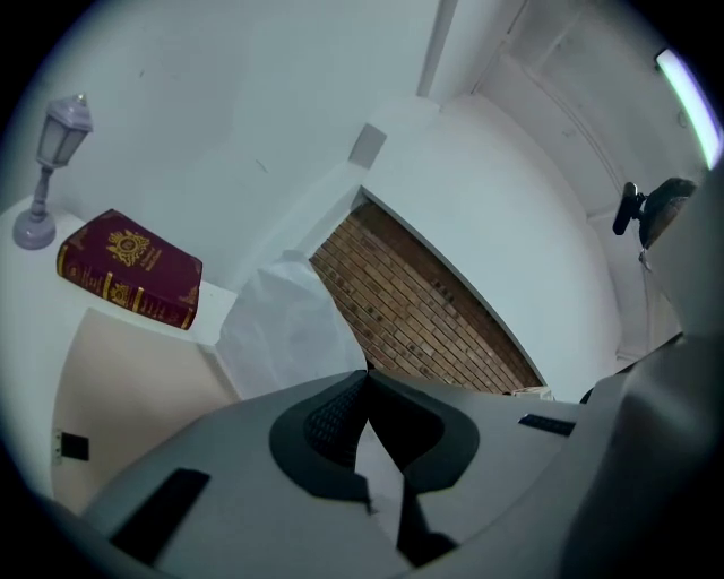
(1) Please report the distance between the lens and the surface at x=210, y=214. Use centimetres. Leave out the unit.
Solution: 44.0
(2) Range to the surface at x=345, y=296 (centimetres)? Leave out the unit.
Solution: 103.2
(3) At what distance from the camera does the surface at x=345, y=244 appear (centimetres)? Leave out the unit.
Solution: 102.9
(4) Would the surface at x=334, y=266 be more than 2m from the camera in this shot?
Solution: no
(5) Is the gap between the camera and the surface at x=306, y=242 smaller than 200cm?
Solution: yes
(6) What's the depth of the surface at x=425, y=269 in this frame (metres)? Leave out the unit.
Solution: 1.023
